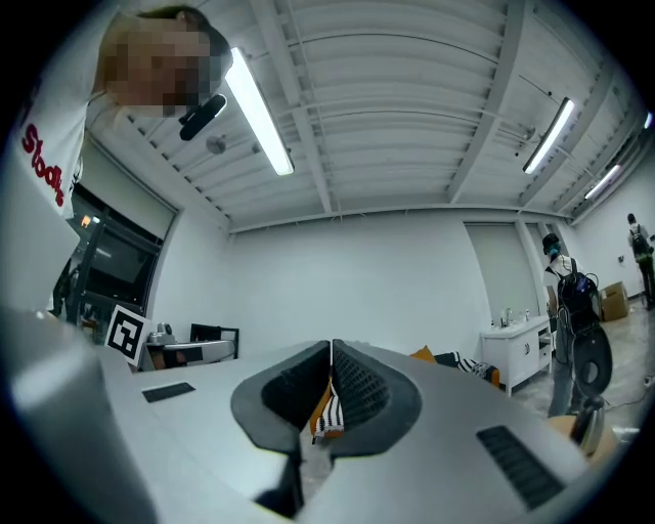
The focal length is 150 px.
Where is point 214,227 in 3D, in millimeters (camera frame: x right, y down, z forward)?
(-2095, -655, 2388)

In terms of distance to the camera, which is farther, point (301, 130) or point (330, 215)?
point (330, 215)

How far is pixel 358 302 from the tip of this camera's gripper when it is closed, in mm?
1989

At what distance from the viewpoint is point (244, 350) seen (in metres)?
2.005

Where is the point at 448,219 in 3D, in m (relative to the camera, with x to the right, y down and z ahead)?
(2.021, -0.759, 2.222)

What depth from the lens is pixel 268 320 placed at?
6.936ft

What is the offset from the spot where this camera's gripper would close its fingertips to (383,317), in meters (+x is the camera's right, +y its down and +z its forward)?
(0.686, 0.640, 1.771)

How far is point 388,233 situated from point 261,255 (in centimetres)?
212.9

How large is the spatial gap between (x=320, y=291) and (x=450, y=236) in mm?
2221

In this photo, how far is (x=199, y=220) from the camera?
2059mm

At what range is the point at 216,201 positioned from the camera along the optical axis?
2.223m

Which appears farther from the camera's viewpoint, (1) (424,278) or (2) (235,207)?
(2) (235,207)

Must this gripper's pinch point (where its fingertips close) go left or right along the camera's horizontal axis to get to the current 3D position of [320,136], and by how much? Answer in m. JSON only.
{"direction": "left", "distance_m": 0.099}

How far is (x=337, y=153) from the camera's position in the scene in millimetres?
1646

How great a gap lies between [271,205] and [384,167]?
1.858 m

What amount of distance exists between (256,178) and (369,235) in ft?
6.184

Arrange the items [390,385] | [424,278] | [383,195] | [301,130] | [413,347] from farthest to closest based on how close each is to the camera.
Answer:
1. [383,195]
2. [424,278]
3. [413,347]
4. [301,130]
5. [390,385]

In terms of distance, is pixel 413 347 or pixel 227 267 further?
pixel 227 267

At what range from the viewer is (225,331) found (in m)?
1.903

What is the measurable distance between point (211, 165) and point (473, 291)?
4060 mm

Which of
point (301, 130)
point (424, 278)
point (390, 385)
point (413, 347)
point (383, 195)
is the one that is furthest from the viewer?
point (383, 195)

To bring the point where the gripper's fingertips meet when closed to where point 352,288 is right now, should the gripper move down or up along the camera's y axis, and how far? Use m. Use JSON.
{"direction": "down", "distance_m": 0.278}

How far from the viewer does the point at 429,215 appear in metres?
2.306

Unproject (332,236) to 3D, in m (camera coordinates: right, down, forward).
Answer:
(0.028, -0.429, 2.443)

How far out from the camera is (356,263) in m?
2.208

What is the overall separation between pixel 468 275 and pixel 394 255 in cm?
118.5

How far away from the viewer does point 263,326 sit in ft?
6.862
